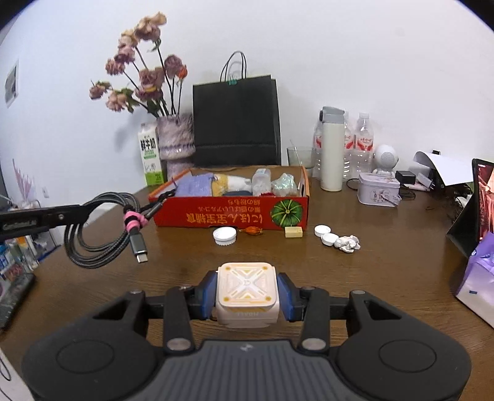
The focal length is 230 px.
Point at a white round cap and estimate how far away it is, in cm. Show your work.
Position in the image: (225, 236)
Opposite edges: (213, 236), (236, 236)
Size in the image = 236 - 213 = 23 px
Actual size ≈ 3.9 cm
Distance from the camera = focal length × actual size / size in the image = 230 × 3.9 / 23 = 39.0 cm
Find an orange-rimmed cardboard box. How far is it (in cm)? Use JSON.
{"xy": [240, 212], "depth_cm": 42.4}
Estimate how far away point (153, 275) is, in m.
0.33
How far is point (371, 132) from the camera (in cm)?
58.8
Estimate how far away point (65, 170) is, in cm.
100.9
